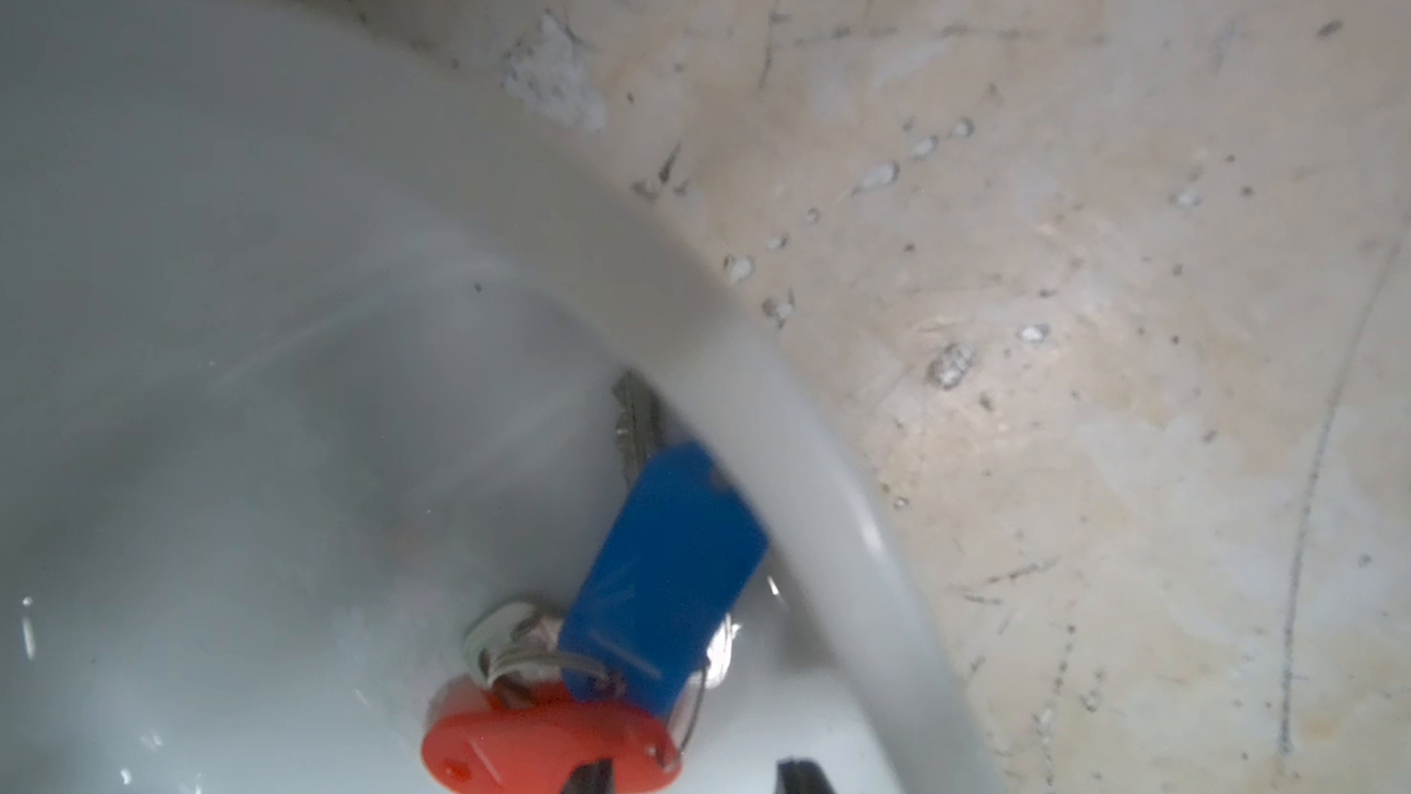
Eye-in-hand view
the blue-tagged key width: 0.9in
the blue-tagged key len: 1.4in
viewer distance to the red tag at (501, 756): 4.5in
